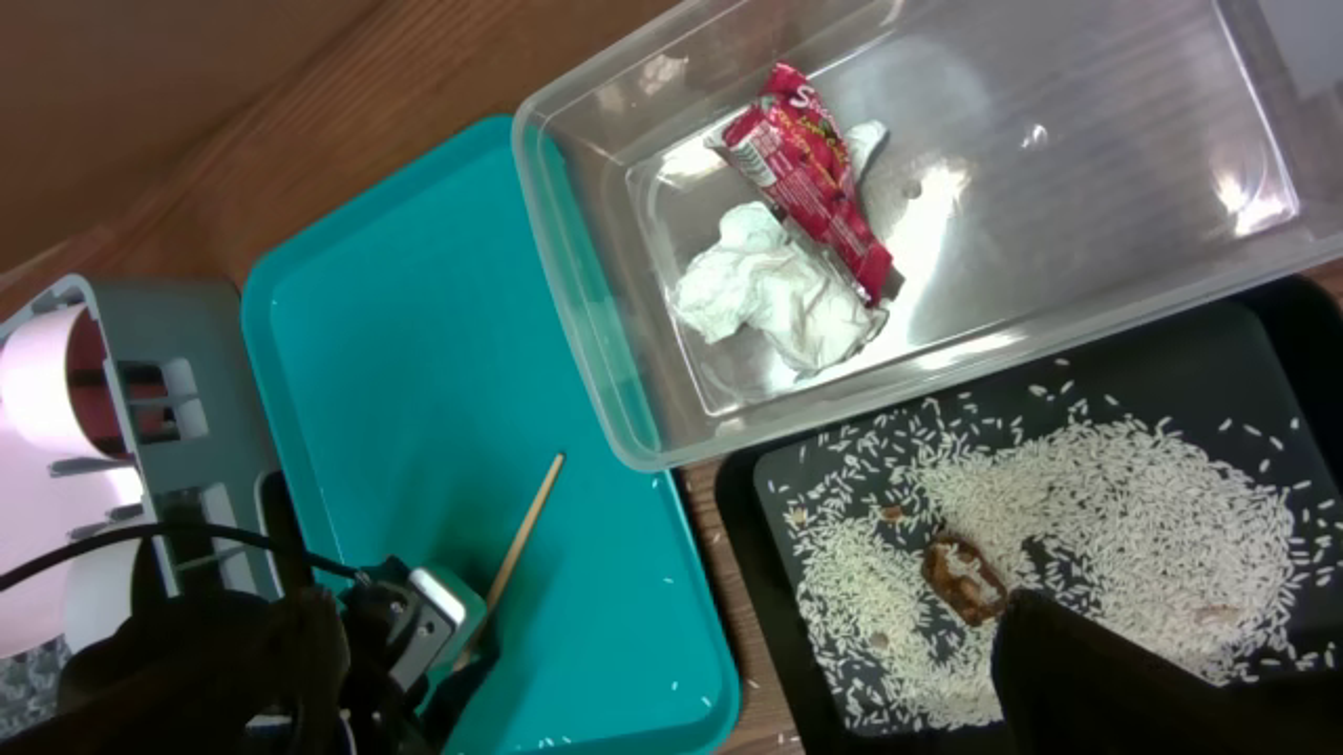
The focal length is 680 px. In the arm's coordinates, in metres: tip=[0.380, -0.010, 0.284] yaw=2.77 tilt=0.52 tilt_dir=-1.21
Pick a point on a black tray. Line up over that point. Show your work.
Black tray: pixel (1262, 374)
Going straight down, the gripper lands at: (862, 415)
Gap right in the image ≈ 0.171 m
Gap up in the image ≈ 0.026 m
Image right, in the arm's axes = (cos(yaw), sin(yaw)) = (cos(2.77), sin(2.77)) = (-0.932, 0.363)
Image up, in the arm's axes = (-sin(yaw), cos(yaw)) = (-0.363, -0.932)
Move = gap right × image right + gap up × image up = 0.171 × (-0.932, 0.363) + 0.026 × (-0.363, -0.932) = (-0.169, 0.038) m
Target = tip + move = (0.380, -0.010) + (-0.169, 0.038) = (0.211, 0.028) m
Distance to move = √((-0.169)² + 0.038²) = 0.173 m
Already lined up (within 0.02 m)? 0.173 ≥ 0.02, so no
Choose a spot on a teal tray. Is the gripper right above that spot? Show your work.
Teal tray: pixel (427, 399)
Going straight down, the gripper lands at: (862, 415)
Gap right in the image ≈ -0.293 m
Gap up in the image ≈ -0.003 m
Image right, in the arm's axes = (cos(yaw), sin(yaw)) = (cos(2.77), sin(2.77)) = (-0.932, 0.363)
Image up, in the arm's axes = (-sin(yaw), cos(yaw)) = (-0.363, -0.932)
Move = gap right × image right + gap up × image up = -0.293 × (-0.932, 0.363) + (-0.003) × (-0.363, -0.932) = (0.274, -0.104) m
Target = tip + move = (0.380, -0.010) + (0.274, -0.104) = (0.654, -0.114) m
Distance to move = √(0.274² + (-0.104)²) = 0.293 m
Lined up (within 0.02 m)? 0.293 ≥ 0.02, so no
